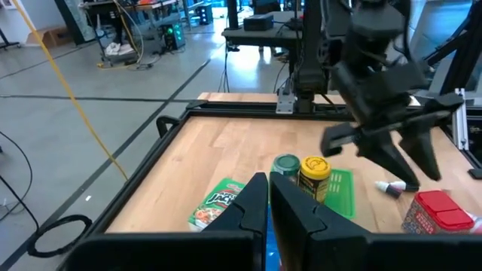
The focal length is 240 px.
Express the location of the yellow-lidded jar relative to the camera as a 3D vector in cm, with the axes being x right, y up, z forward. Answer: [11.8, -4.7, 40.0]
